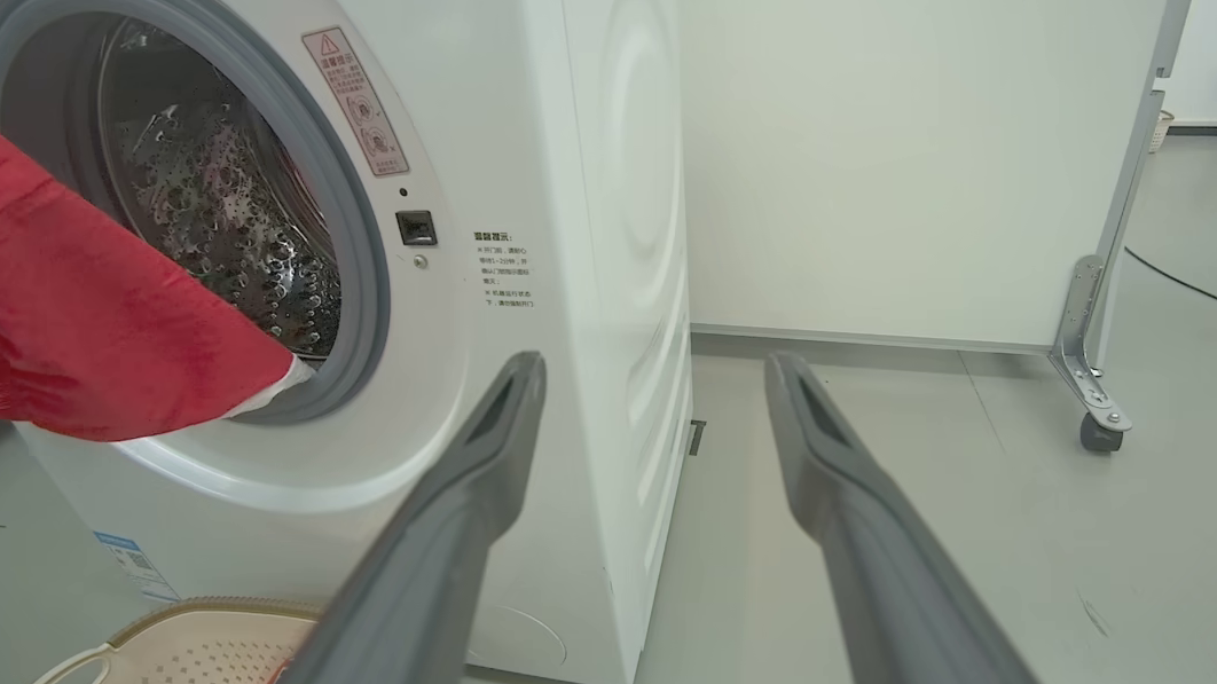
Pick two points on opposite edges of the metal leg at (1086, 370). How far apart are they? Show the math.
True size ≈ 25.4 cm
Endpoints: (1072, 281), (1100, 451)
Size in the image = √((1100 - 1072)² + (451 - 281)²) = 172 px
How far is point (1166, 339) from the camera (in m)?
0.999
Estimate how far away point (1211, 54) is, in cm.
224.8
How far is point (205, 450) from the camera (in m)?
0.486
